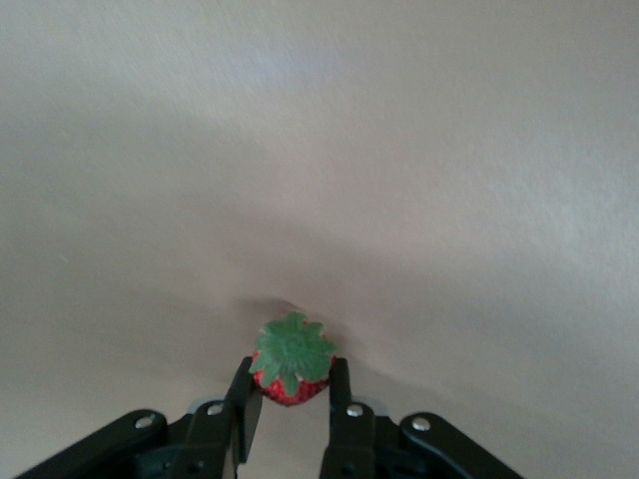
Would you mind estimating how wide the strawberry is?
2.9 cm
